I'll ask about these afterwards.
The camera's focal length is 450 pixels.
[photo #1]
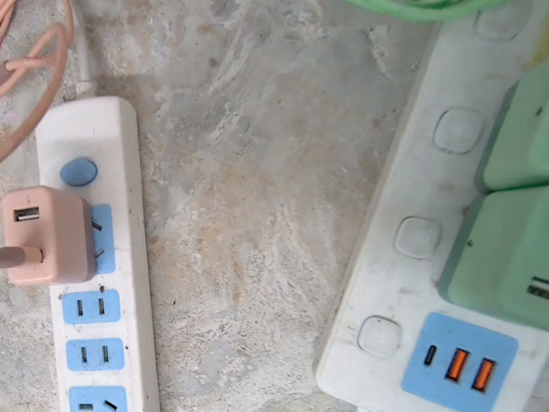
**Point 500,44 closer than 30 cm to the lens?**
Yes.

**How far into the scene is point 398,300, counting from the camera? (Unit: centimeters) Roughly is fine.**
Maybe 22 cm.

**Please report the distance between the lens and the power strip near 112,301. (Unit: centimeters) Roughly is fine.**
22 cm, roughly.

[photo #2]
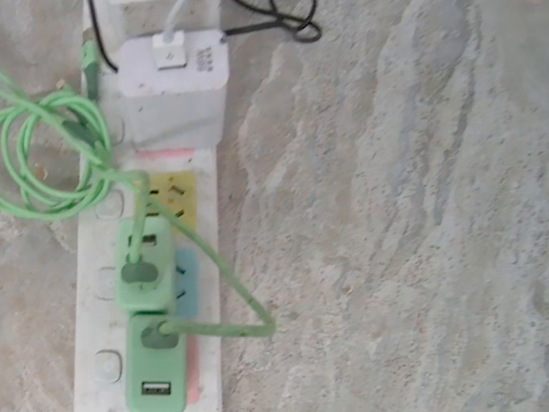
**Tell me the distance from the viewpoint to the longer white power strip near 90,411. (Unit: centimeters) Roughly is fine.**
The longer white power strip near 90,411 sits about 21 cm away.

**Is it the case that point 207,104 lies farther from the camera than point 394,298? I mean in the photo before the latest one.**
Yes.

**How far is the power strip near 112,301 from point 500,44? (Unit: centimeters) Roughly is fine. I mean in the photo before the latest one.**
Around 20 cm.

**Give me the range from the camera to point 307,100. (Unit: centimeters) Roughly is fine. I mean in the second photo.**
Point 307,100 sits about 32 cm away.

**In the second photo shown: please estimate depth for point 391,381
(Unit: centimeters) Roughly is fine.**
28 cm from the camera.

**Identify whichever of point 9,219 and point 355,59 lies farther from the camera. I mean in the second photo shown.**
Probably point 355,59.

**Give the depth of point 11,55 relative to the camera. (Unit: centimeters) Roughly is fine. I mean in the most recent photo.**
About 30 cm.

